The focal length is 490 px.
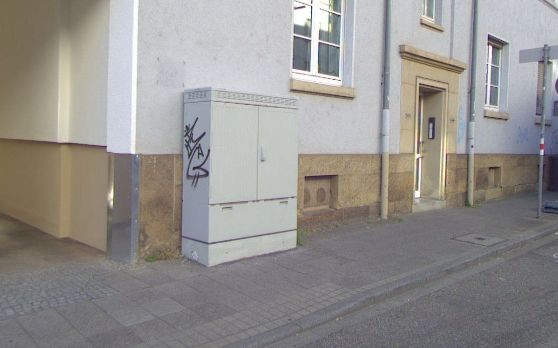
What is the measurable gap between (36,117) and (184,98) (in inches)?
100

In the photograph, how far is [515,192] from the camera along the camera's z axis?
1323cm

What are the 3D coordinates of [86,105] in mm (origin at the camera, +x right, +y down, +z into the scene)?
(-2332, -803, 5737)

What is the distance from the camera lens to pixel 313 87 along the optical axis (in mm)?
6946

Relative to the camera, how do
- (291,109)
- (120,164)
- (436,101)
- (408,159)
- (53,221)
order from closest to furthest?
(120,164)
(291,109)
(53,221)
(408,159)
(436,101)

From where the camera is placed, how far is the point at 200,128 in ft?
17.1

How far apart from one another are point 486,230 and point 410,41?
347cm

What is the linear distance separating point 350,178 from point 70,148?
418 centimetres

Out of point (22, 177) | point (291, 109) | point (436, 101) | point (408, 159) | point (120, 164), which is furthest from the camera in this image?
point (436, 101)

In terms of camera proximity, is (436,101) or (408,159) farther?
(436,101)

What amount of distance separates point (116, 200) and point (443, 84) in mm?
7294

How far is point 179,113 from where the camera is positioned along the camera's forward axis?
17.8 feet

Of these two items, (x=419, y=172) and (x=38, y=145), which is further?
(x=419, y=172)

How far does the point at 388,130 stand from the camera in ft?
27.3

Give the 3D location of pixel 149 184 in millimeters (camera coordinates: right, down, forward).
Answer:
(-1390, 102, 5150)

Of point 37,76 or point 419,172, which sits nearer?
point 37,76

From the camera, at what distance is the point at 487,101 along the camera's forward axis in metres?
12.0

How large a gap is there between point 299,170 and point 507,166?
7.87m

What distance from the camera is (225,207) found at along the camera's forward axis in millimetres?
5246

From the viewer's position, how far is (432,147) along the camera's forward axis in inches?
409

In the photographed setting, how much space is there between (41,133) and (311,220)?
3.97 metres

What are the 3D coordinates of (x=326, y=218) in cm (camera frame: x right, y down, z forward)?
(71, 64, 740)

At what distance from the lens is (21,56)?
6927mm
